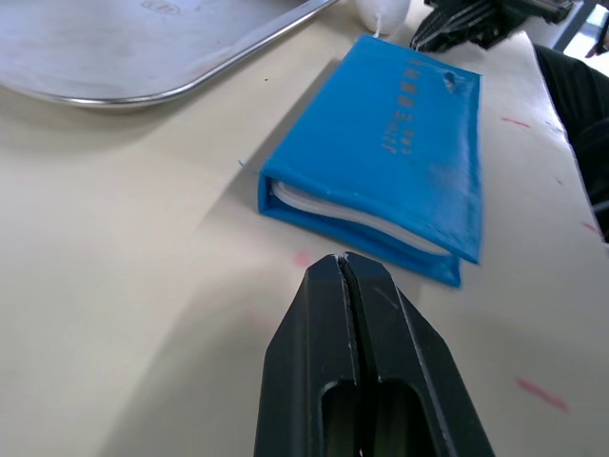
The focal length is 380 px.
Q: Range to the point at x=386, y=334?
A: 63 millimeters
Q: Give the depth of the point at x=113, y=430 relative to the camera.
A: 81 millimeters
Q: Compute the depth of the point at x=332, y=336 in camera coordinates.
A: 62 millimeters
Q: Can you estimate how far the point at x=91, y=385 is from the point at x=386, y=334?
A: 70 millimeters
Q: From the camera, how far is the point at x=26, y=288?
A: 98 millimeters
